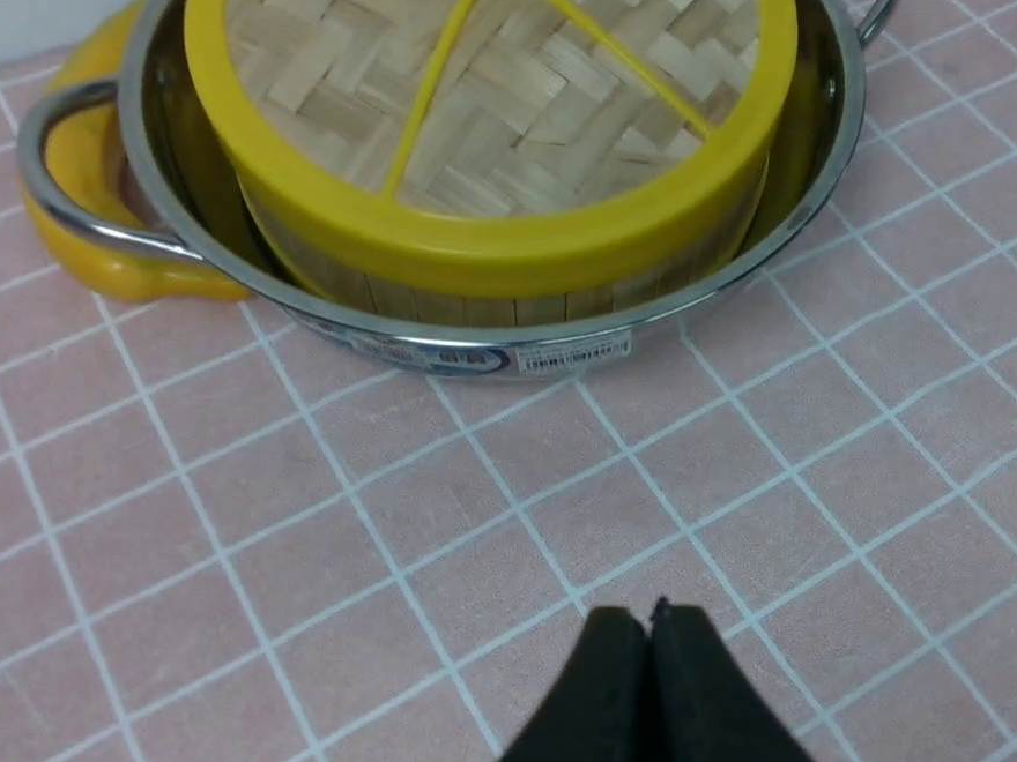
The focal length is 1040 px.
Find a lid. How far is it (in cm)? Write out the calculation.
Pixel: (484, 137)
Edge pixels: (227, 146), (766, 146)
Apparent span = 766 − 227 = 539 px
Actual span ≈ 17.5 cm
Distance = focal length × actual span / apparent span = 1040 × 17.5 / 539 = 33.8 cm
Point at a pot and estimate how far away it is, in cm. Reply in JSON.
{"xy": [186, 255], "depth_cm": 33.3}
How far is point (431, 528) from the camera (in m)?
0.36
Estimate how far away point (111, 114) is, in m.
0.39
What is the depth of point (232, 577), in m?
0.35
